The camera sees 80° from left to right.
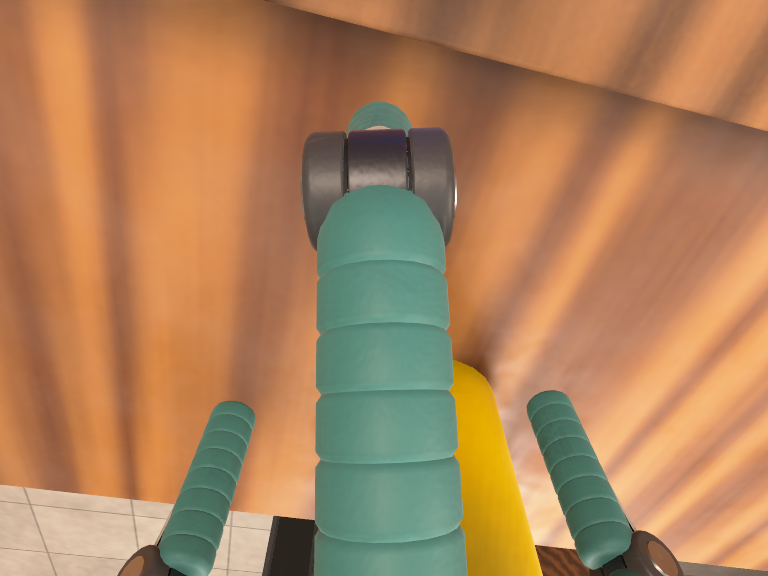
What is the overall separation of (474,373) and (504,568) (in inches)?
3.37

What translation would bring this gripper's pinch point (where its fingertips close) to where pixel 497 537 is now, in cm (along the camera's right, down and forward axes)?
(3.5, 6.6, 1.5)

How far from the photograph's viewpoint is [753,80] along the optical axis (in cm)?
12.8

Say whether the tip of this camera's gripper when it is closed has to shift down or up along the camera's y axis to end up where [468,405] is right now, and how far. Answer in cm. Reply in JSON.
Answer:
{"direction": "down", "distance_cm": 3.5}

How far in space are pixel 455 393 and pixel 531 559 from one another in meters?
0.065

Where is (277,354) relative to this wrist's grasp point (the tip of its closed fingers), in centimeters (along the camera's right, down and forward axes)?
(-5.0, 1.6, 7.7)

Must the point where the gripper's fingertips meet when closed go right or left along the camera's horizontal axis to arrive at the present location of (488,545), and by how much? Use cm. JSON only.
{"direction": "right", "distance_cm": 3.2}

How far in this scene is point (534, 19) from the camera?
12.0 centimetres

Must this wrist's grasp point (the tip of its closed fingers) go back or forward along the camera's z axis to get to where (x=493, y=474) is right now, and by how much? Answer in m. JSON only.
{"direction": "forward", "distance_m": 0.036}

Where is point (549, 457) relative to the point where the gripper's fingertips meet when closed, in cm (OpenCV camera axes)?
(4.5, 3.3, -0.4)

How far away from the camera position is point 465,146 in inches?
6.15

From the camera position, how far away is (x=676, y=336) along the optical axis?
0.205 m

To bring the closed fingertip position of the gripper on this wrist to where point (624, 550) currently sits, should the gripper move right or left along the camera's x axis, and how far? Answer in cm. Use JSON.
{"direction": "right", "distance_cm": 5.4}

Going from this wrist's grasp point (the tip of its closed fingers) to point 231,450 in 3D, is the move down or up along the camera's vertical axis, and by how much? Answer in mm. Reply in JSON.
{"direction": "down", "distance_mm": 32}

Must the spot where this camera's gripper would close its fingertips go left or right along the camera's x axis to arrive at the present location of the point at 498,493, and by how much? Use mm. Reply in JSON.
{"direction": "right", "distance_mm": 39}

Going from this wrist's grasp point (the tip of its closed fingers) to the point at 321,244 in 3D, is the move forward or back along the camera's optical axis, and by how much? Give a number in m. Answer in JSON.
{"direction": "back", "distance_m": 0.085}

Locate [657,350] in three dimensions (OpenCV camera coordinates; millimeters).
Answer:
(125, 29, 210)

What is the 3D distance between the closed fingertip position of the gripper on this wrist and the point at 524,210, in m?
0.076

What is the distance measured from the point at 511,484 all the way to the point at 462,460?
0.073 ft

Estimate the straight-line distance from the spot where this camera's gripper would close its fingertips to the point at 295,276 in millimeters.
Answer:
67
